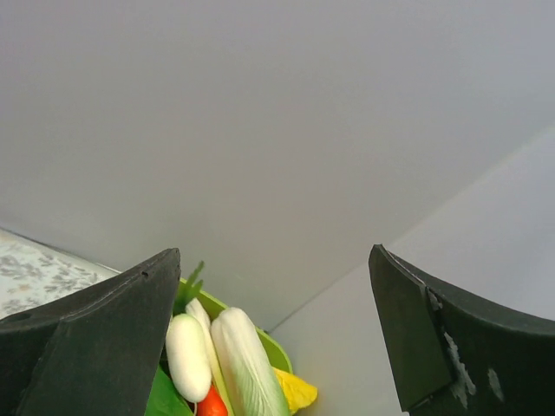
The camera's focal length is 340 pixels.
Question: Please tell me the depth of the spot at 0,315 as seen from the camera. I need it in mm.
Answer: 484 mm.

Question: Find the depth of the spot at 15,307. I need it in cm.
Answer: 50.1 cm.

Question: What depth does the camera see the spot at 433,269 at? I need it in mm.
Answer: 540 mm.

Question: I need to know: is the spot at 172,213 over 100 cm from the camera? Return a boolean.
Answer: False

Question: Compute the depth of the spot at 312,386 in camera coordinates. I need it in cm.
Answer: 59.1 cm.

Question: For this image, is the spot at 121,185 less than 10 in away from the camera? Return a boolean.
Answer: False

